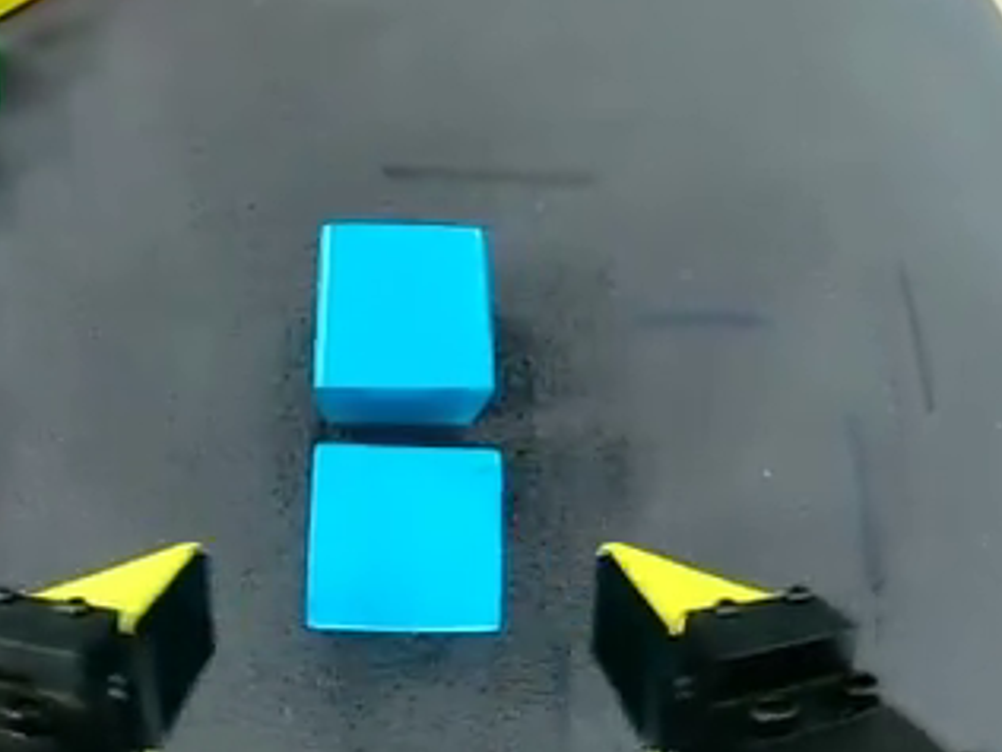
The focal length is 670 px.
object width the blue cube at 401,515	2.9 centimeters
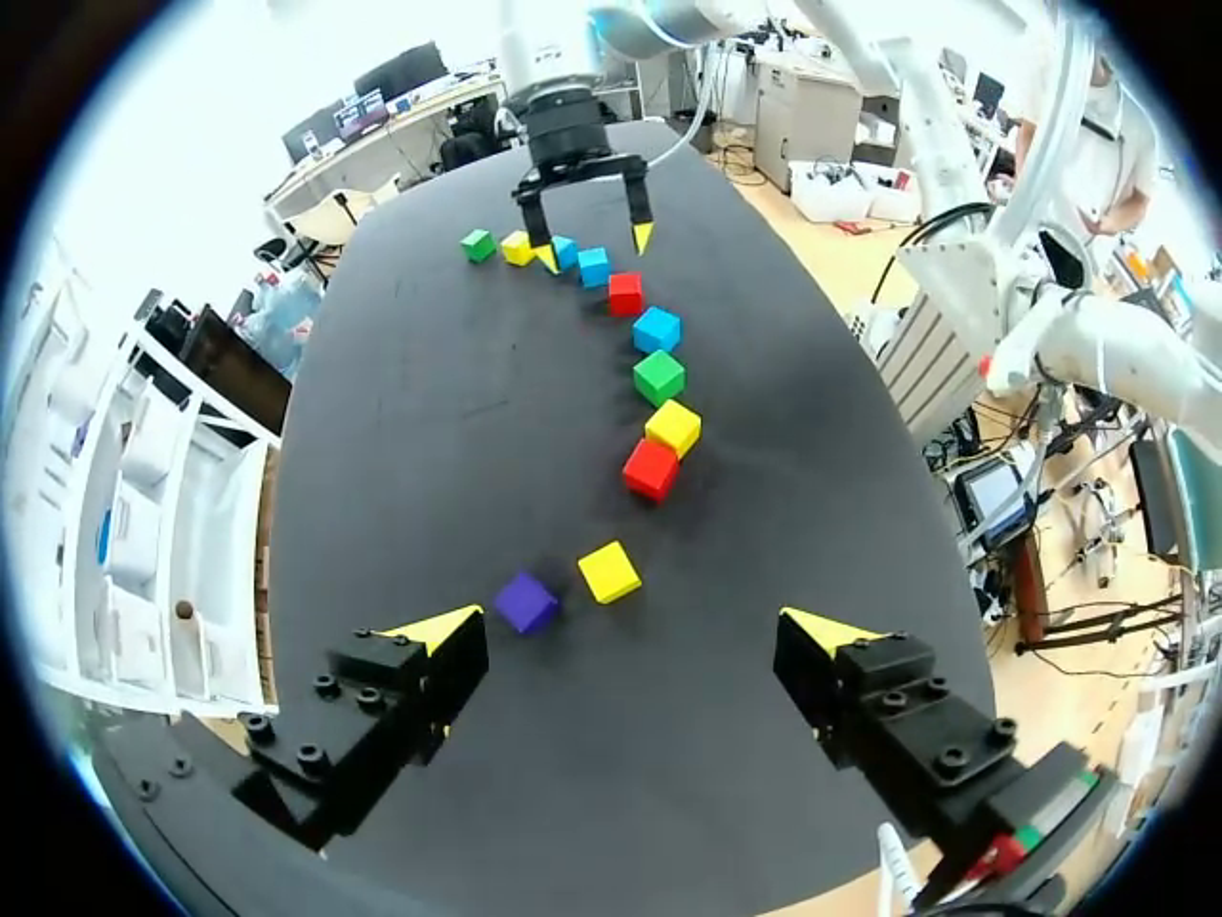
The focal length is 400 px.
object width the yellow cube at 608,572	3.0 centimeters
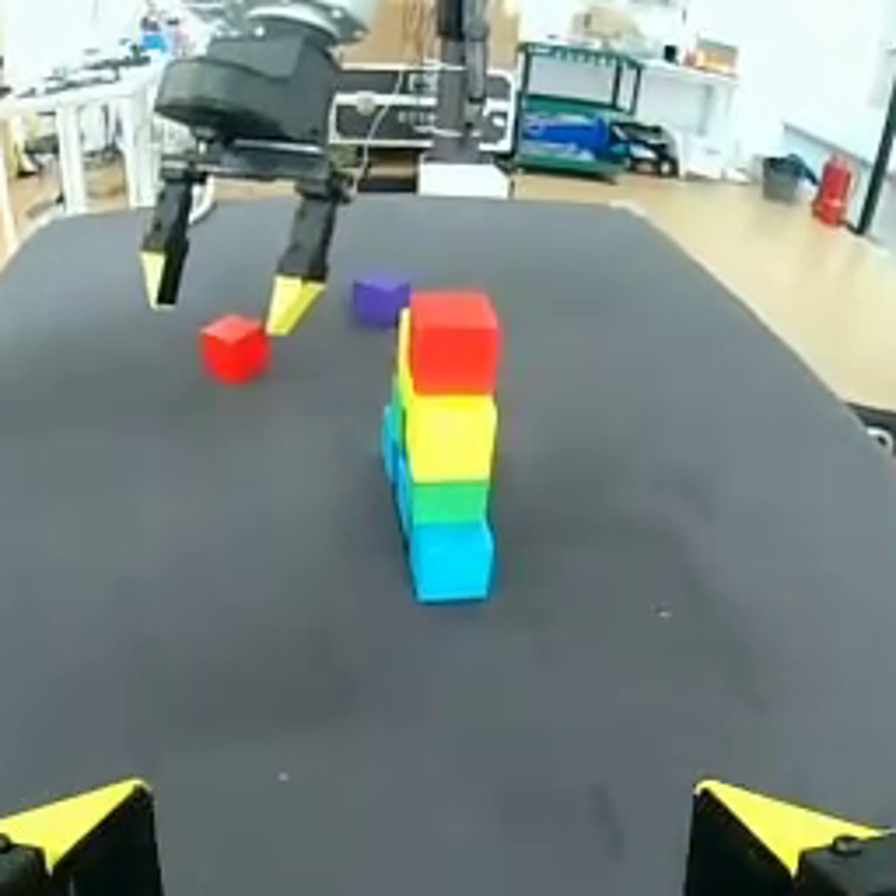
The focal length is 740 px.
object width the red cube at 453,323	3.1 centimeters
